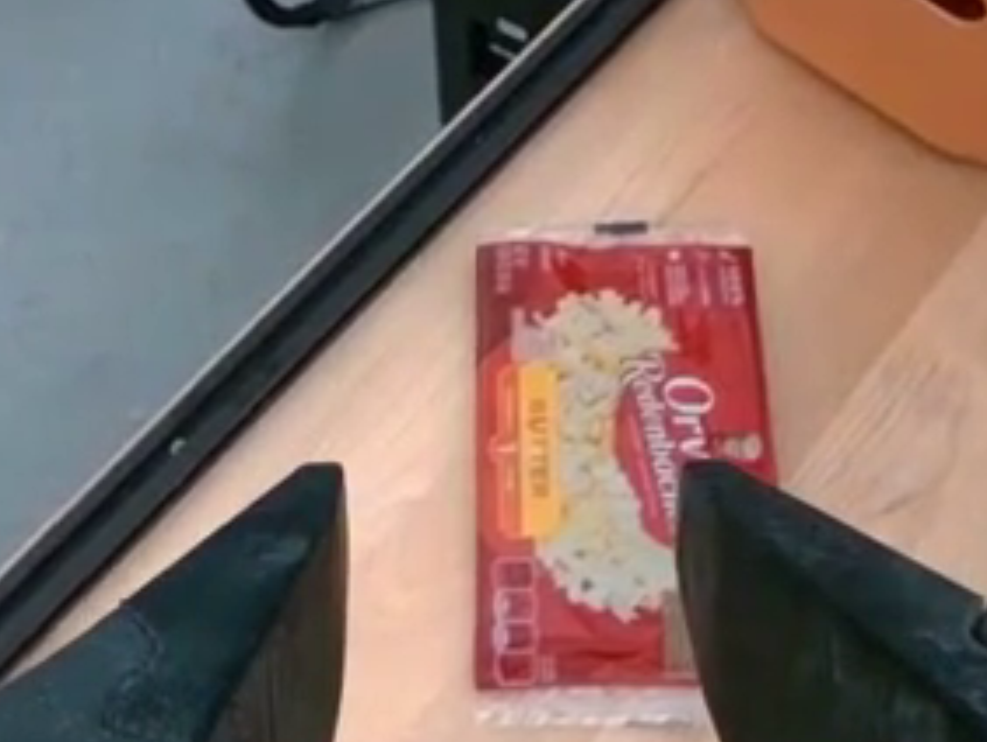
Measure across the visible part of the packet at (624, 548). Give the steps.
Physical size ~ 17.6 cm
Edges: (623, 723), (627, 226)
Apparent size = sqrt((627 - 623)**2 + (723 - 226)**2) = 497 px
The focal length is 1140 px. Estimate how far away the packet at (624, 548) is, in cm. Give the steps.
Depth = focal length * physical size / apparent size = 1140 * 17.6 / 497 = 40.4 cm
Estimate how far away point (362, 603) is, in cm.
38.5
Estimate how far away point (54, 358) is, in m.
1.352
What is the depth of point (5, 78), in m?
1.517
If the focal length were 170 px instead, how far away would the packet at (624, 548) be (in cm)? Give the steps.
Depth = focal length * physical size / apparent size = 170 * 17.6 / 497 = 6.0 cm
